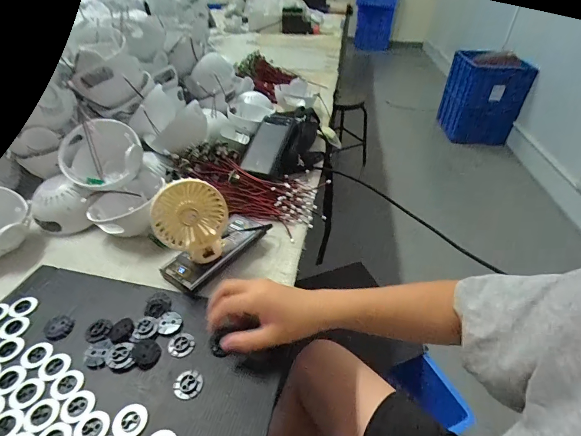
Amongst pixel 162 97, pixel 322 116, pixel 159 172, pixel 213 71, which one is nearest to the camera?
pixel 159 172

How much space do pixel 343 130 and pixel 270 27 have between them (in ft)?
2.784

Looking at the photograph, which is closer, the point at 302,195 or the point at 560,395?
the point at 560,395

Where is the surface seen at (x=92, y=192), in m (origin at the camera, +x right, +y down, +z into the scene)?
(-0.306, -0.039, 0.496)

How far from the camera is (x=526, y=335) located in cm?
27.7

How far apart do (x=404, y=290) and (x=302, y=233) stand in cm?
19.0

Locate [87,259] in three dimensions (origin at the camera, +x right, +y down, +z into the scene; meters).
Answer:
(-0.291, 0.059, 0.461)

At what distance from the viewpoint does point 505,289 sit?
323mm

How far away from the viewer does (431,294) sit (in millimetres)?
385

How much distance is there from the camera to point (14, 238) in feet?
1.485

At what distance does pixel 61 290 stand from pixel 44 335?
0.227 ft

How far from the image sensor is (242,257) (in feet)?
1.519

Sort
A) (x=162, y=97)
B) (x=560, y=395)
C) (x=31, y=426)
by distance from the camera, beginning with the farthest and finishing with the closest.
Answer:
(x=162, y=97) > (x=31, y=426) > (x=560, y=395)

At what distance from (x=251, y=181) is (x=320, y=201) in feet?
1.226

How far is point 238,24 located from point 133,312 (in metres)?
2.069

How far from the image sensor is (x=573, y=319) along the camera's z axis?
228 millimetres

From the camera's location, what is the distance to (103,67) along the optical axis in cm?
52.4

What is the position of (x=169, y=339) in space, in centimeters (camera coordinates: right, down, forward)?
(-13.7, 13.7, 36.3)

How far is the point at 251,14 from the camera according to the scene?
7.430 feet

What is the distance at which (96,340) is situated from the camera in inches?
14.18

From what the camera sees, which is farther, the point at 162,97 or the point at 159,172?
the point at 162,97

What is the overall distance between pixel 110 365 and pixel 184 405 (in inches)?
3.70

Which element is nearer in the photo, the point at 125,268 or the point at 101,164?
the point at 125,268
